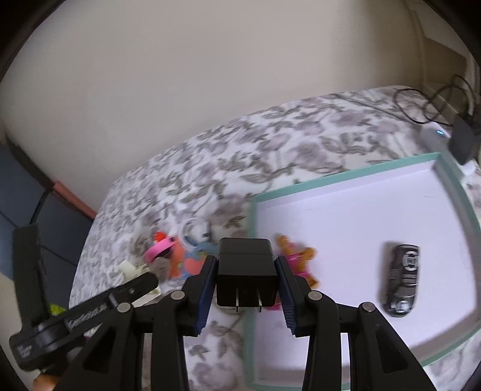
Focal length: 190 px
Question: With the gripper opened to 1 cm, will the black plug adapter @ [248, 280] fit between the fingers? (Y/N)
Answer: N

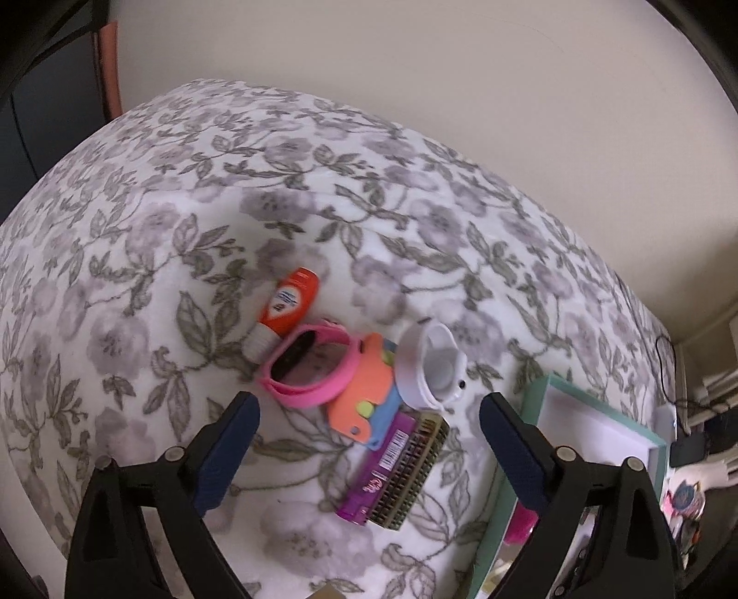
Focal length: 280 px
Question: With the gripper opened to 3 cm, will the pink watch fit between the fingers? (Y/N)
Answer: N

